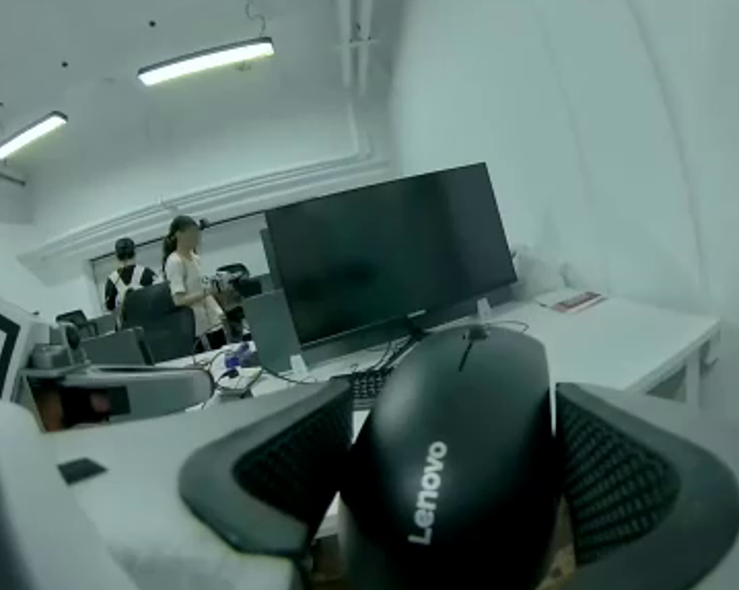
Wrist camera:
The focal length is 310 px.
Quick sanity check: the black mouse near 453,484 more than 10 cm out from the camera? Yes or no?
No.

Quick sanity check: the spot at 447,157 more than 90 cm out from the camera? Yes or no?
Yes.

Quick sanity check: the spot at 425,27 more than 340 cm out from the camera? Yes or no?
No.

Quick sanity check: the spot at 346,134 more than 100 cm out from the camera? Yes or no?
Yes.

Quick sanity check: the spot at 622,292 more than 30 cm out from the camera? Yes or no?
Yes.

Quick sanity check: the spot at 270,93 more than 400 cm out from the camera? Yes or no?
No.

